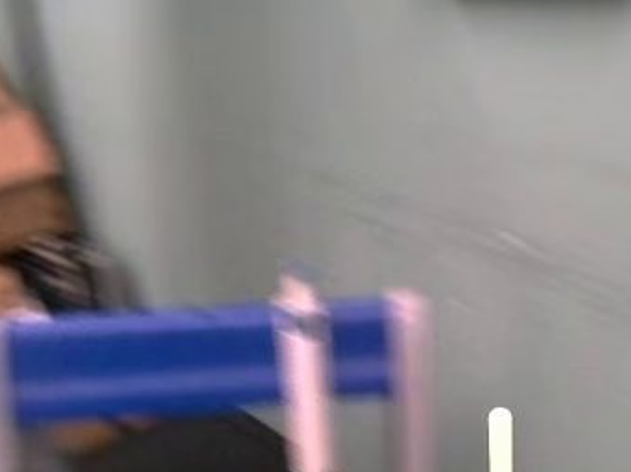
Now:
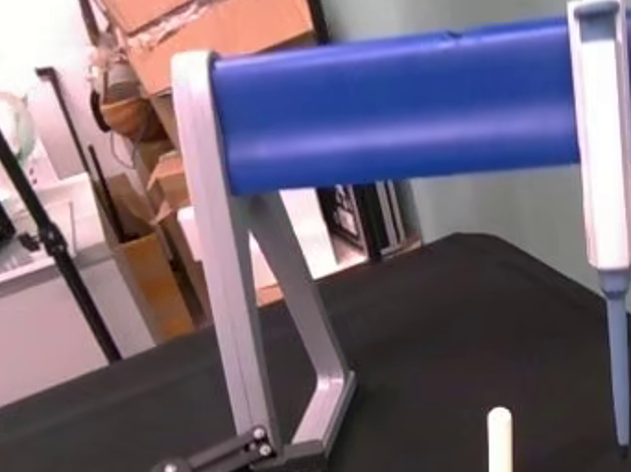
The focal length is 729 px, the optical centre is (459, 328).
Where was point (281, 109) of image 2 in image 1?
[61, 364]
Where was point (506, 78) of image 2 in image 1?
[240, 347]
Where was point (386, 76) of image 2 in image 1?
[149, 343]
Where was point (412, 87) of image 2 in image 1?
[169, 351]
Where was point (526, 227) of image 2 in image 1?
hidden
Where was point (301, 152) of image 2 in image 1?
[76, 395]
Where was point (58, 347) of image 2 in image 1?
out of view
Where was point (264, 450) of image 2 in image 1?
out of view
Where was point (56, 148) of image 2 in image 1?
out of view
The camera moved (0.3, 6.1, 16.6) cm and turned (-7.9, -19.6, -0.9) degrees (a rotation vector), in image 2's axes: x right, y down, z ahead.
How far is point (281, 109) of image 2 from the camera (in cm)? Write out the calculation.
Match in image 1: (61, 364)
Lens distortion: small
With the camera's turn undone = (61, 364) rotated by (7.9, 19.6, 0.9) degrees = (343, 260)
Disparity in y = 260 - 109 = 151 px
Pixels from centre = 260 - 328 = -68 px
Depth = (focal length * move down - pixels from centre * move ahead) / disparity = (729 * 6.1 - (-68) * 16.6) / 151 = (4446.9 - (-1128.8)) / 151 = 5575.7 / 151 = 36.9 cm
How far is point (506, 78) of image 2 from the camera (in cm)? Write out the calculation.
Match in image 1: (240, 347)
Lens distortion: small
With the camera's turn undone = (240, 347) rotated by (7.9, 19.6, 0.9) degrees = (496, 245)
Disparity in y = 245 - 78 = 167 px
Pixels from centre = 245 - 328 = -83 px
Depth = (focal length * move down - pixels from centre * move ahead) / disparity = (729 * 6.1 - (-83) * 16.6) / 167 = (4446.9 - (-1377.8)) / 167 = 5824.7 / 167 = 34.9 cm
